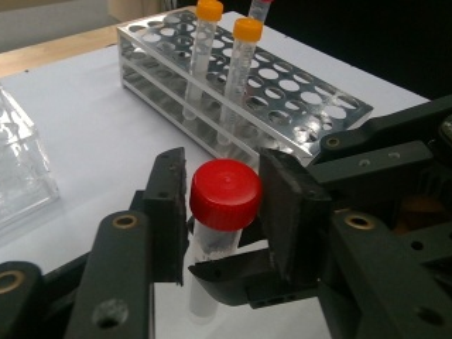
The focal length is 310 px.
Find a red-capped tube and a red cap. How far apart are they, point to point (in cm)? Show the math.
Red-capped tube: pixel (223, 212), depth ≈ 9.2 cm
Red cap: pixel (226, 192), depth ≈ 9.4 cm
Gap in the image plane ≈ 0.6 cm
Depth gap = 9.4 - 9.2 = 0.2 cm
Distance = √(gap in the image plane² + depth gap²) = √(0.6² + 0.2²) = 0.6 cm
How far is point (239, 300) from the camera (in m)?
0.109
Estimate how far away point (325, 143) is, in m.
0.133
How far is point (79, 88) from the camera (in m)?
0.367
